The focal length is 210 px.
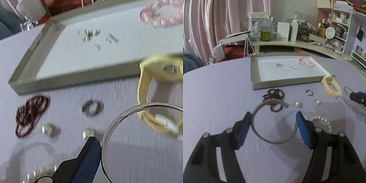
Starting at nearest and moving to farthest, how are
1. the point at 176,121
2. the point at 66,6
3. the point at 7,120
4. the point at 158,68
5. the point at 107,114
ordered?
the point at 176,121
the point at 158,68
the point at 107,114
the point at 7,120
the point at 66,6

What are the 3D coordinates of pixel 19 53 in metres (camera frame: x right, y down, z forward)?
(-0.164, -0.080, 0.447)

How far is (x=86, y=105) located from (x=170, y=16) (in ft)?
0.611

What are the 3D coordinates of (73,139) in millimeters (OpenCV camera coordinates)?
(-21, 51, 224)

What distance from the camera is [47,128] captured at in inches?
9.53

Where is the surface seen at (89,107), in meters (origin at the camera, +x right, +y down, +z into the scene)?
(-0.002, 0.018, 0.242)

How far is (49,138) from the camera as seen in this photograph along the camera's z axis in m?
0.241

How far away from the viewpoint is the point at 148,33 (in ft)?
0.945

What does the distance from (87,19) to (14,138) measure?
0.258 m

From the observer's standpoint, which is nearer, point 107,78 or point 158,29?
point 107,78

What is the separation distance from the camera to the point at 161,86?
21.6 centimetres

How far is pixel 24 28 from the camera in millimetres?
939

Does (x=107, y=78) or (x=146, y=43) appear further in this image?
(x=146, y=43)

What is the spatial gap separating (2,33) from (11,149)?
41.38 inches

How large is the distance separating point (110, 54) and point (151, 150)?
160 mm

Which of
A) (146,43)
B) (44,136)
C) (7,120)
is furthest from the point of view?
(7,120)

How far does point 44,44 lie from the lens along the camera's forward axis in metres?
0.395

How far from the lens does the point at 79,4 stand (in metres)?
0.721

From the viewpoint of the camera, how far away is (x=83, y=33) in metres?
0.369

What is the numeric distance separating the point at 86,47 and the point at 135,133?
18.5cm

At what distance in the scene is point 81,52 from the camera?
32.8 cm

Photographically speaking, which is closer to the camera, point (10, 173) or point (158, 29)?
point (10, 173)

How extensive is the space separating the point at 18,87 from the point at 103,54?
13.9 cm
